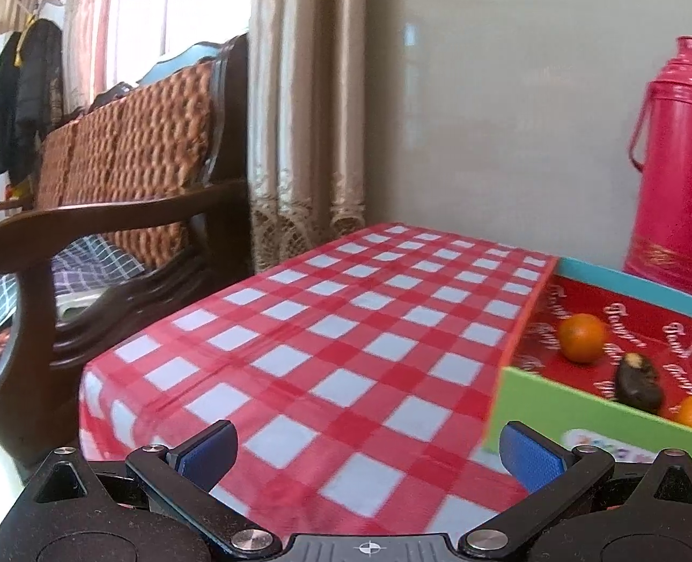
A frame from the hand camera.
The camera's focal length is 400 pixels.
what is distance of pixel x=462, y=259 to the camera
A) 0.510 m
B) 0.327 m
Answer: A)
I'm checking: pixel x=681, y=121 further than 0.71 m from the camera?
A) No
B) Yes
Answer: A)
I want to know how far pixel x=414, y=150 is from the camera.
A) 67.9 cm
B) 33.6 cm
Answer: A)
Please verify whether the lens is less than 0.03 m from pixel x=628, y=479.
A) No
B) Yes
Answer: A)
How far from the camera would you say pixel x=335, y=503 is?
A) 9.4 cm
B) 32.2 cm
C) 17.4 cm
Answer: C)
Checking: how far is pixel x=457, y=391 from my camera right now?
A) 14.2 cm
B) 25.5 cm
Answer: B)
